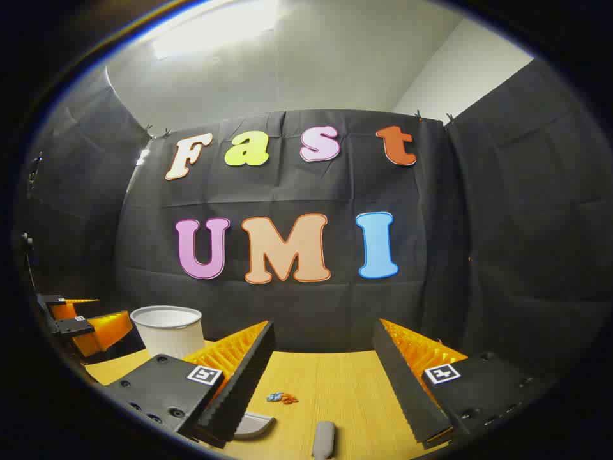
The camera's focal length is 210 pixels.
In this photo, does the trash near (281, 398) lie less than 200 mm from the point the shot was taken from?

no

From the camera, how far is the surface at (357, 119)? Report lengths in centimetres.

100.4 cm

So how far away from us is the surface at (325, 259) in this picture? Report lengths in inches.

33.3 in

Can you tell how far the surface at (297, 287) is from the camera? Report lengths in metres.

0.825 m

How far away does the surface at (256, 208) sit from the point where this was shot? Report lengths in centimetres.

91.5 cm

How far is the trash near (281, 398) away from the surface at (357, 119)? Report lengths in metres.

1.398 m

